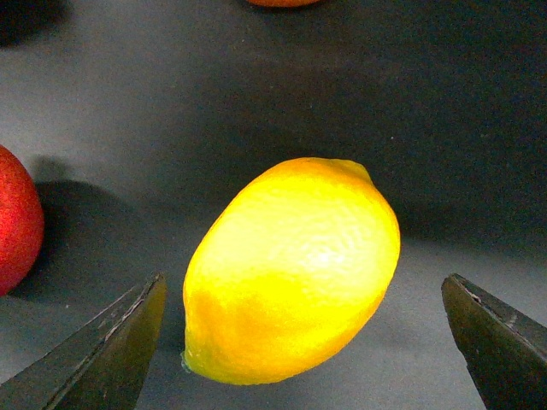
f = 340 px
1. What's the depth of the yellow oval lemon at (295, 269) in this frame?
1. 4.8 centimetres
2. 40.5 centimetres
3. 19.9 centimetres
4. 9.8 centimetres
4. 9.8 centimetres
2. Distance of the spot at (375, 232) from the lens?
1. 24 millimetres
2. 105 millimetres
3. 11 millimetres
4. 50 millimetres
2. 105 millimetres
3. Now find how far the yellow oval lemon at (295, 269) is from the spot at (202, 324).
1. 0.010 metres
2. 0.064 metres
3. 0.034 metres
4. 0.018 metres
3. 0.034 metres
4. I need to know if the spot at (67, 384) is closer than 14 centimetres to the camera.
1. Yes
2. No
1. Yes
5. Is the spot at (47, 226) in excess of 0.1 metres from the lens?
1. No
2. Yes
2. Yes
